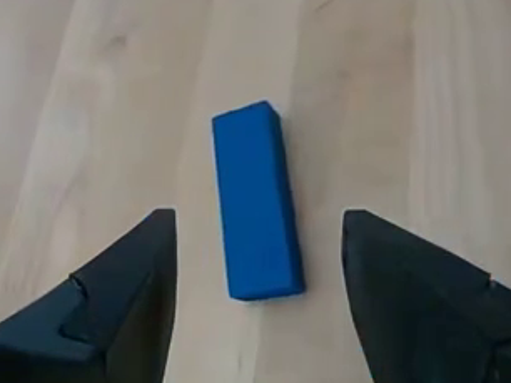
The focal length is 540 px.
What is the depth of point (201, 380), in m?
0.20
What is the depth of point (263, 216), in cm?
19.2
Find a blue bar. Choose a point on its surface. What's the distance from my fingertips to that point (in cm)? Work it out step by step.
Where the fingertips would meet: at (259, 244), depth ≈ 11.0 cm
Blue bar: at (256, 203), depth ≈ 19.5 cm
Ahead = object depth − fingertip depth = 19.5 − 11.0 = 8.5 cm
Right of the fingertips ≈ 0.7 cm
Down from the fingertips ≈ 0.0 cm
Straight-line distance = √(ahead² + right² + down²) = √(8.5² + 0.7² + 0.0²) = 8.5 cm
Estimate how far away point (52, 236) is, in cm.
25.6
